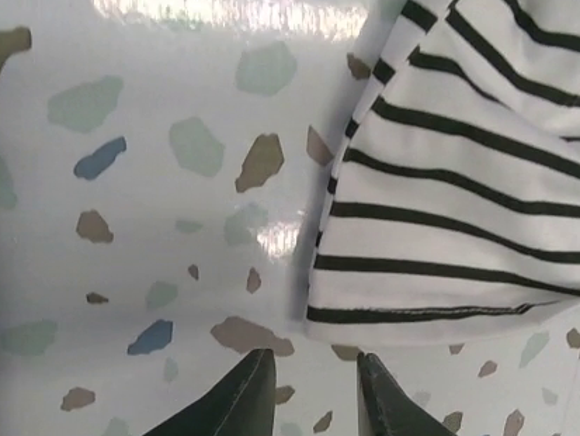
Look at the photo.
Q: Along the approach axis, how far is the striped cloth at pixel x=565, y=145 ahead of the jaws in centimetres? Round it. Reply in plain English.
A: Moving straight along its axis, the tool tip reaches the level of the striped cloth at pixel x=565, y=145 after 10 centimetres.
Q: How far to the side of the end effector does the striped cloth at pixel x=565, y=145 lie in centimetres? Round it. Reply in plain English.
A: I need to move sideways to line up with the striped cloth at pixel x=565, y=145, and the move is 10 centimetres to the right.
